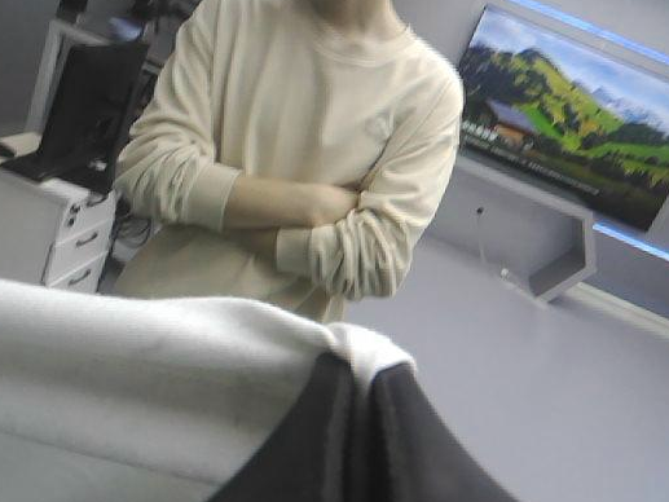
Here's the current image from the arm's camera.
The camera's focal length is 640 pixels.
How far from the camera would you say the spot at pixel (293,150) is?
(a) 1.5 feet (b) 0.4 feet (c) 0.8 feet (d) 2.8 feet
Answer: (d) 2.8 feet
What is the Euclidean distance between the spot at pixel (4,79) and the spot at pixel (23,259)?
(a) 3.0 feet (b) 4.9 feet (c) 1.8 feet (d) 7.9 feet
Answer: (b) 4.9 feet
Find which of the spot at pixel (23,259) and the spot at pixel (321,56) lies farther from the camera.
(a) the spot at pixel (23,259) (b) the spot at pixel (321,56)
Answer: (a) the spot at pixel (23,259)
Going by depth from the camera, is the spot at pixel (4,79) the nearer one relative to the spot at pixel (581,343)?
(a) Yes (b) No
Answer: (a) Yes
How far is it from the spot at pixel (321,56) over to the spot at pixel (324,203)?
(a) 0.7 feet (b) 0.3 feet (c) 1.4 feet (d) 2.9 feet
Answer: (a) 0.7 feet
